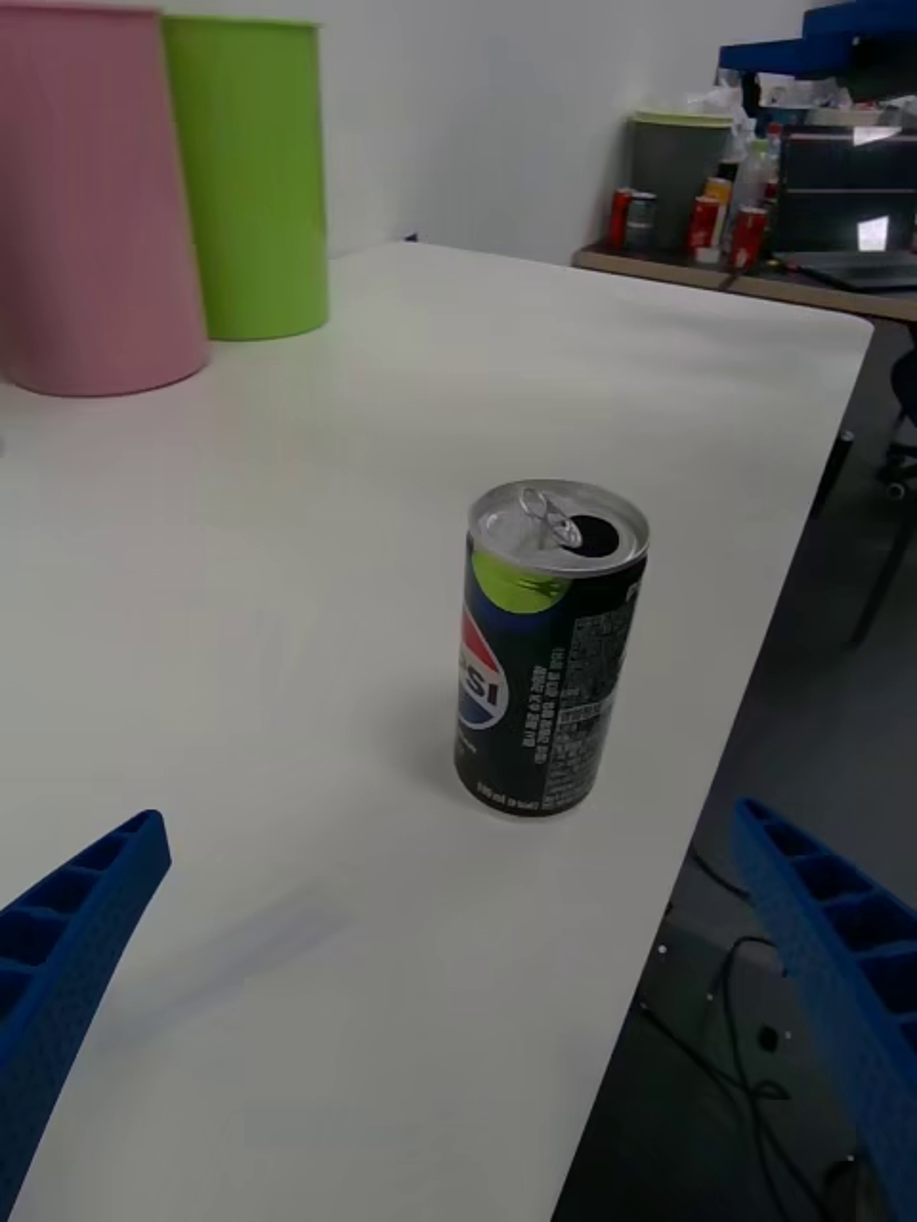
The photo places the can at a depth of 21.1 centimeters.
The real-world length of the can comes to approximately 11.2 centimeters.
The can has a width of 4.9 centimeters.
